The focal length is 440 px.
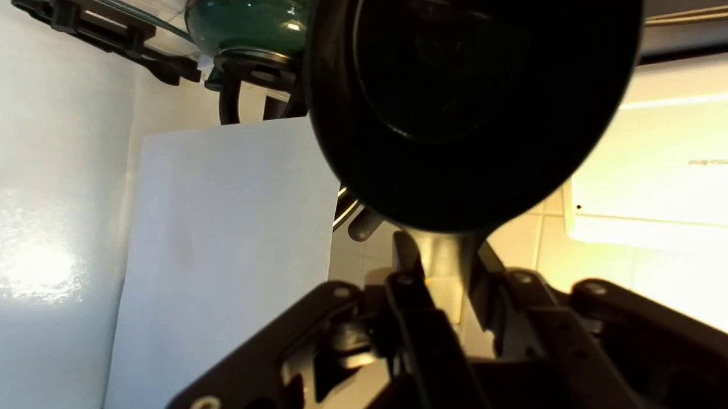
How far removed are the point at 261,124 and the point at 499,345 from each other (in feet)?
1.38

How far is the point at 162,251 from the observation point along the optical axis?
68.5 centimetres

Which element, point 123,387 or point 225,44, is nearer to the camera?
point 225,44

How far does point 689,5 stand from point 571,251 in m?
0.35

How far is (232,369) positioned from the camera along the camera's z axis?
0.295 ft

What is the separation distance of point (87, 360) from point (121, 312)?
9.74 inches

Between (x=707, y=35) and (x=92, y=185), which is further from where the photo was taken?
(x=92, y=185)

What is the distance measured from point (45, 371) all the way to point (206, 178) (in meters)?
0.66

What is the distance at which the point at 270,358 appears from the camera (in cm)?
9.3

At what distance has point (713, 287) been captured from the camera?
1.673 feet

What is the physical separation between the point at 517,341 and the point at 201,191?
55.6cm

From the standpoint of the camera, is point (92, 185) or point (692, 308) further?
point (92, 185)

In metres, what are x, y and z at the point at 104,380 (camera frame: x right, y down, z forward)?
(-0.583, 0.396, 0.986)

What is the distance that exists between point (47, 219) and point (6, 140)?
0.16 m

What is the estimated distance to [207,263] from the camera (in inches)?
22.53

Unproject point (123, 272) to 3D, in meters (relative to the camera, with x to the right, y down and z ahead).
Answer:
(-0.531, 0.149, 0.967)

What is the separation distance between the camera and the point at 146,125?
958mm

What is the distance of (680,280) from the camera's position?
21.14 inches

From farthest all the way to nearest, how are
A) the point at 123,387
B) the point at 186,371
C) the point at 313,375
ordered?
the point at 123,387, the point at 186,371, the point at 313,375

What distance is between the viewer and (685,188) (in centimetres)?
42.5

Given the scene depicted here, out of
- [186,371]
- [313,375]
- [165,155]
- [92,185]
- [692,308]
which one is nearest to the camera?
[313,375]

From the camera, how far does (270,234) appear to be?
472 millimetres

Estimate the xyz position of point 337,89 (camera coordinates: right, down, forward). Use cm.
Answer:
(-0.9, -3.8, 14.3)
